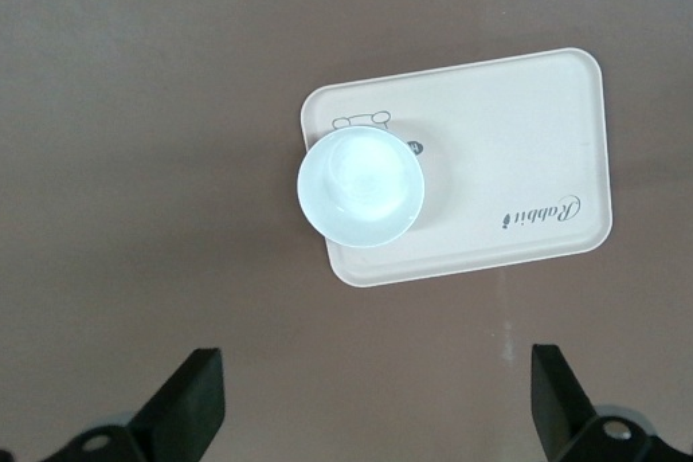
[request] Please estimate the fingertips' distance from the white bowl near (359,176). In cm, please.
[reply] 37.1
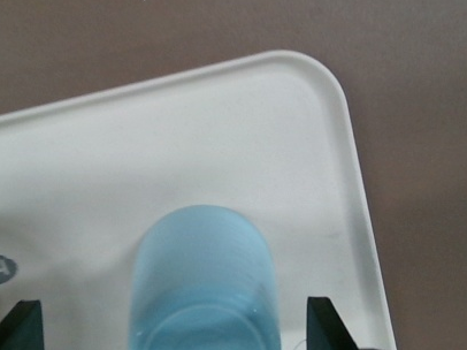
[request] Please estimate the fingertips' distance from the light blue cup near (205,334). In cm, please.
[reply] 2.0
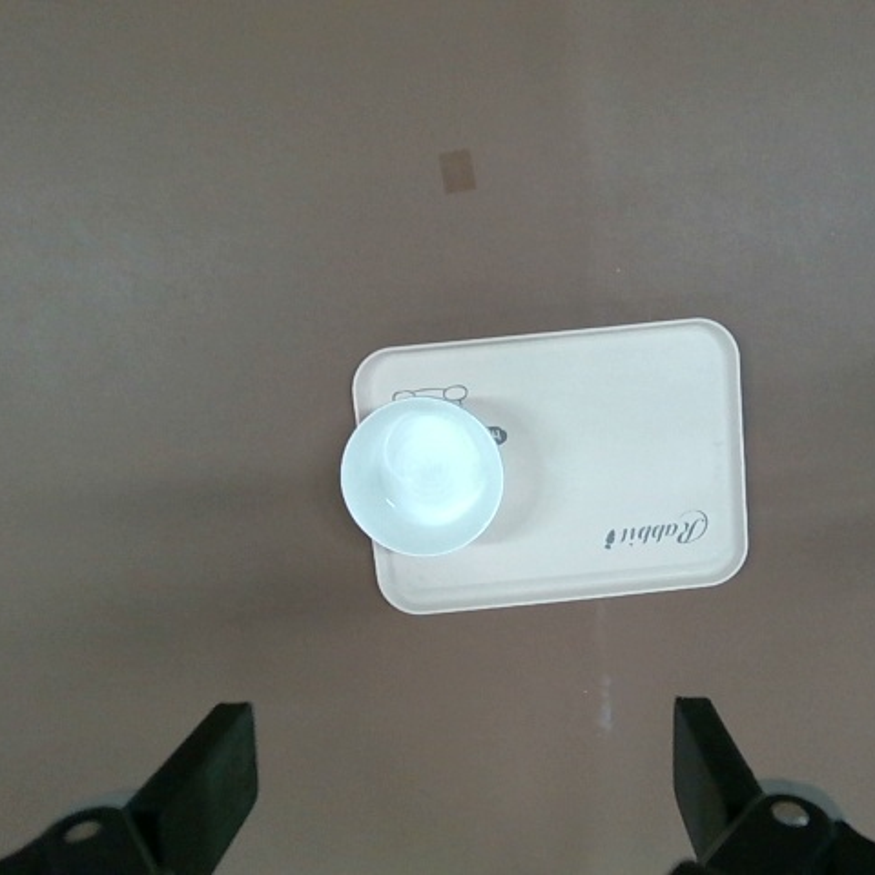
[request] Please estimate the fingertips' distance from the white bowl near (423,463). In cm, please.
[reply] 40.0
